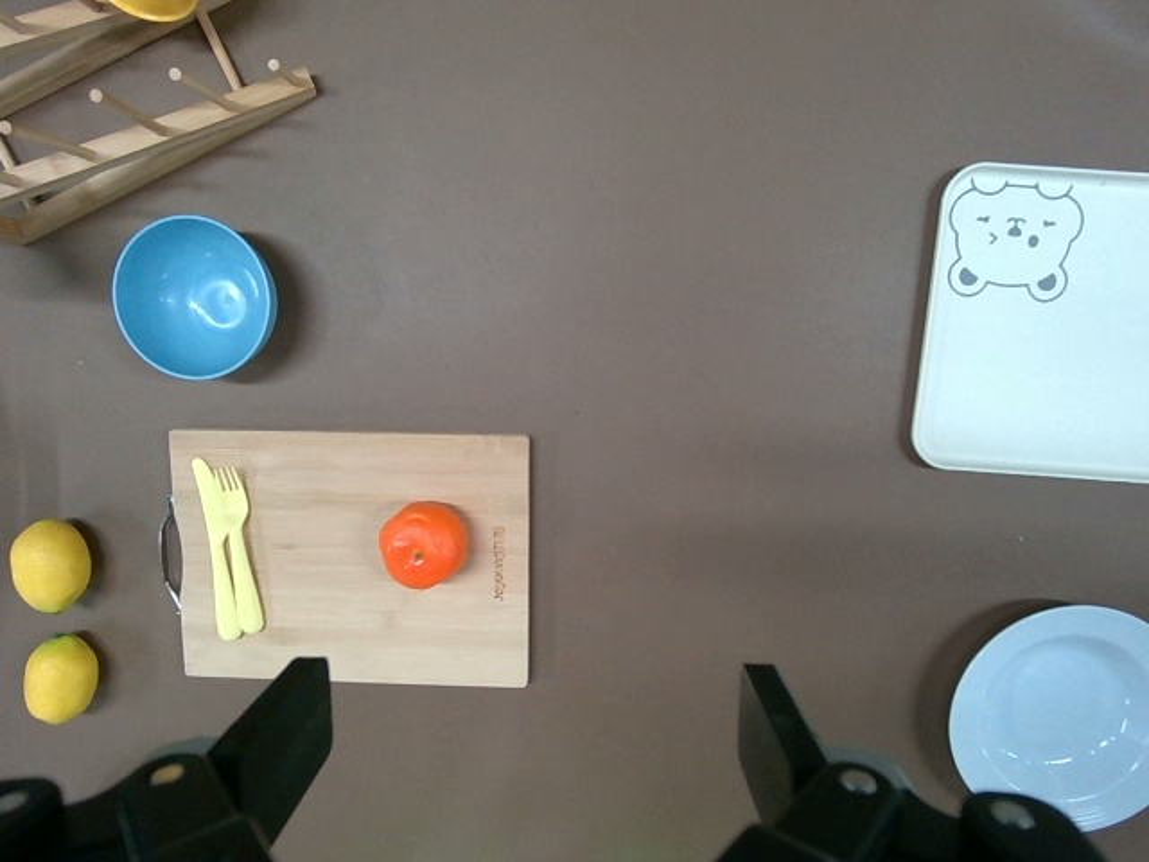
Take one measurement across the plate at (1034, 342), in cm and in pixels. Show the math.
True size: about 27.0 cm
Edge pixels: (1029, 474), (1049, 168)
Size in pixels = sqrt((1049 - 1029)^2 + (474 - 168)^2) = 307 px
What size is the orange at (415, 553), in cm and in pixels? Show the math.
True size: about 7.5 cm
Edge pixels: (393, 576), (456, 512)
Size in pixels = sqrt((456 - 393)^2 + (576 - 512)^2) = 90 px
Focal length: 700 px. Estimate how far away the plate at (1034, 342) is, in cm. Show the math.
Distance from the camera = focal length * true size / size in pixels = 700 * 27.0 / 307 = 61.6 cm
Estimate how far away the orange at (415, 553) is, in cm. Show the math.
Distance from the camera = focal length * true size / size in pixels = 700 * 7.5 / 90 = 58.3 cm
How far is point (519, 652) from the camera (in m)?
0.654
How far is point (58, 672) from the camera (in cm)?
63.6
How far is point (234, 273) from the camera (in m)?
0.606
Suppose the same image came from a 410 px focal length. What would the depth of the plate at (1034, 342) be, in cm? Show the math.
Distance from the camera = focal length * true size / size in pixels = 410 * 27.0 / 307 = 36.1 cm
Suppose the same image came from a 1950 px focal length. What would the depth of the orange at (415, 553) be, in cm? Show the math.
Distance from the camera = focal length * true size / size in pixels = 1950 * 7.5 / 90 = 162.5 cm
